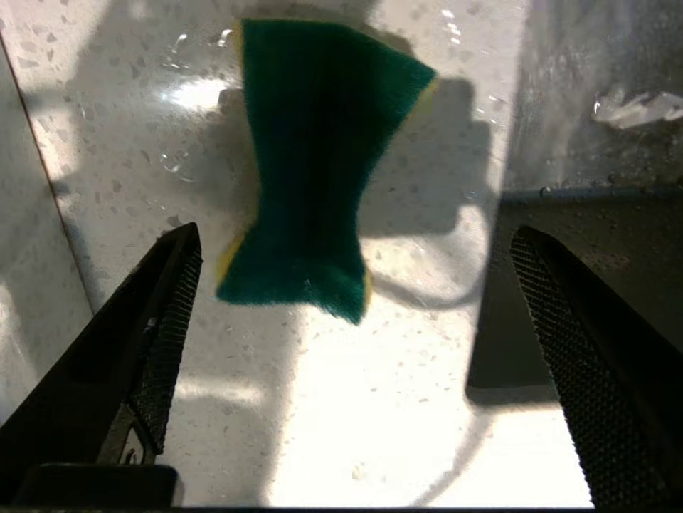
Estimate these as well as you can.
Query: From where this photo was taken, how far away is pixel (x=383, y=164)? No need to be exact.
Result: 15cm
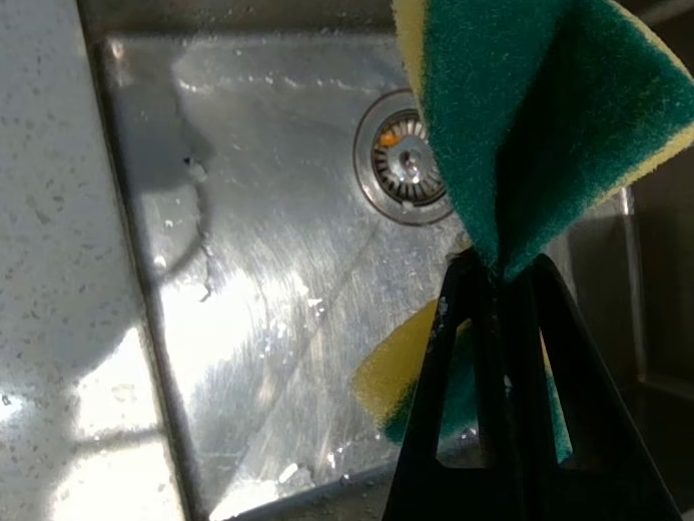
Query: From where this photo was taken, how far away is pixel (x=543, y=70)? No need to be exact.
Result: 11cm
